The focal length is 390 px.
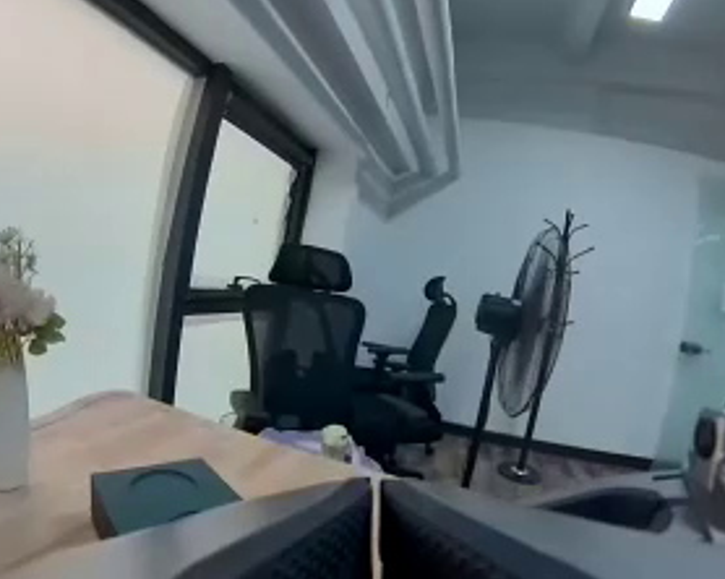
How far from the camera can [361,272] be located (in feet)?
10.11

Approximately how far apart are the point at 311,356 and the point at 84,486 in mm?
1129

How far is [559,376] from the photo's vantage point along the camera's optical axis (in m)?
2.75

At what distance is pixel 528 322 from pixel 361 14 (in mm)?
1334

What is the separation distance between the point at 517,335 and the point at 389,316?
1607mm

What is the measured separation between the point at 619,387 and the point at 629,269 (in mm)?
908

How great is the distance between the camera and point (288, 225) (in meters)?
2.22

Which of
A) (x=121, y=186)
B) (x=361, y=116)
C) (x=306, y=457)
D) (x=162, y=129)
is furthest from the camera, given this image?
(x=361, y=116)

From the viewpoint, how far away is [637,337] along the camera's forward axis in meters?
2.61

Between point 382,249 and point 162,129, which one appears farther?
point 382,249

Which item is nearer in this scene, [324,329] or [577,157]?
[324,329]

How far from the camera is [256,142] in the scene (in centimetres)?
172.6

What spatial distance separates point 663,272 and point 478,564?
3.40 meters

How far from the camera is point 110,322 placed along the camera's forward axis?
1197 mm

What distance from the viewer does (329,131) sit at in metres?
1.91

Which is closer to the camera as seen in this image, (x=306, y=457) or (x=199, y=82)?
(x=306, y=457)

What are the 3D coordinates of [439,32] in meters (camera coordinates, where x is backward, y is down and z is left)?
(-1.257, -0.932, -0.273)

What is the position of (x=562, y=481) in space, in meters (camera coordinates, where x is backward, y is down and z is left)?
(-2.347, 1.316, -1.354)

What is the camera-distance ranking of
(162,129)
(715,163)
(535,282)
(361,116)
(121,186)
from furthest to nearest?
(715,163) → (361,116) → (535,282) → (162,129) → (121,186)

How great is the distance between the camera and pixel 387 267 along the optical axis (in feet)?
10.19

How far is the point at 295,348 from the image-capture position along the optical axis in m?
1.54

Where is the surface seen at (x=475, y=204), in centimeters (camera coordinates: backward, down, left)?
(-295.4, -66.5, -88.3)

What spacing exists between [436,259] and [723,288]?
235.4 cm
